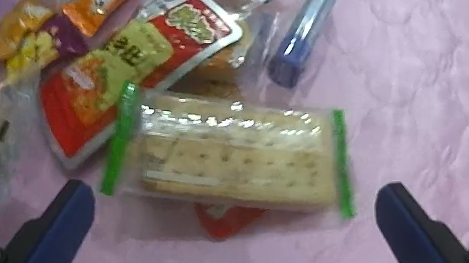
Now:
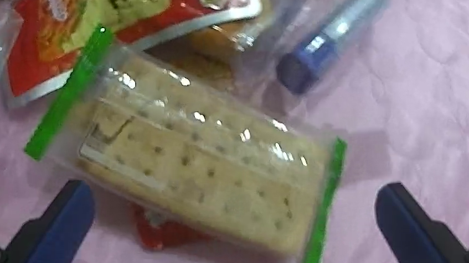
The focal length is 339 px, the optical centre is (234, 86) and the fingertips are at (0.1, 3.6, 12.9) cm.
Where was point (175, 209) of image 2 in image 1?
[230, 195]
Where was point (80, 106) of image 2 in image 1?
[132, 144]
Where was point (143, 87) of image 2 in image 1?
[176, 115]
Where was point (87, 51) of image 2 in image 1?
[124, 103]
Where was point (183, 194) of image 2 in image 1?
[231, 182]
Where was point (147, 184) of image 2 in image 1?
[203, 183]
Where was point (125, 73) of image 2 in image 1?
[159, 109]
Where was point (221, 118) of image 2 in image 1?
[241, 120]
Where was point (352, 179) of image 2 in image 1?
[356, 134]
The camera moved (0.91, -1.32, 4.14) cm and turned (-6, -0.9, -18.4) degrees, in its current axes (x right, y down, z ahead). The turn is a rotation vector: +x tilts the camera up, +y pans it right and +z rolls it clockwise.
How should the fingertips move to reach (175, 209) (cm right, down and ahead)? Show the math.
In image 1: (230, 195)
Lens distortion: small
With the camera's turn undone = (230, 195) rotated by (6, 0.9, 18.4) degrees = (208, 152)
Disparity in y = 152 - 209 = -57 px
Pixels from centre = 152 - 86 = 66 px
Depth = (focal length * move down - pixels from centre * move ahead) / disparity = (339 * (-1.32) - 66 * 4.14) / (-57) = (-447.48 - 273.24) / (-57) = -720.72 / (-57) = 12.6 cm
Right of the camera ~ -2.3 cm
Down from the camera ~ 4.9 cm
Offset = (right, down, depth) - fingertips = (-2.3, 4.9, 12.6) - (0.1, 3.6, 12.9) = (-2.4, 1.3, -0.3) cm
Would the fingertips close on that exact spot? maybe
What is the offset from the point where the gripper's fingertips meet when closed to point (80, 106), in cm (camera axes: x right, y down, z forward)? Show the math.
In image 1: (132, 144)
Lens distortion: too large to triangulate
Depth ~ 12.6 cm
Right of the camera ~ -6.2 cm
Down from the camera ~ 0.8 cm
Offset = (right, down, depth) - fingertips = (-6.2, 0.8, 12.6) - (0.1, 3.6, 12.9) = (-6.3, -2.8, -0.3) cm
Would the fingertips close on that exact spot? no
